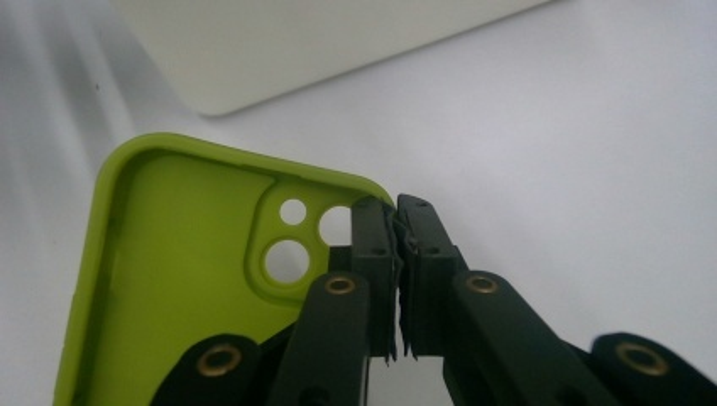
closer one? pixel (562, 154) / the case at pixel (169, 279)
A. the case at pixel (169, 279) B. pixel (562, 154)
A
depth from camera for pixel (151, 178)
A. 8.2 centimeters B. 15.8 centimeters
A
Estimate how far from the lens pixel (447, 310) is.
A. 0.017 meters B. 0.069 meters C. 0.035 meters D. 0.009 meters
B
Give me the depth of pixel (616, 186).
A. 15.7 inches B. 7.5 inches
B
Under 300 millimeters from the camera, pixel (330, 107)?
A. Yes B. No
A
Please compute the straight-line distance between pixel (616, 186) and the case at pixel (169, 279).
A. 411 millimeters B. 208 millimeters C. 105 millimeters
B
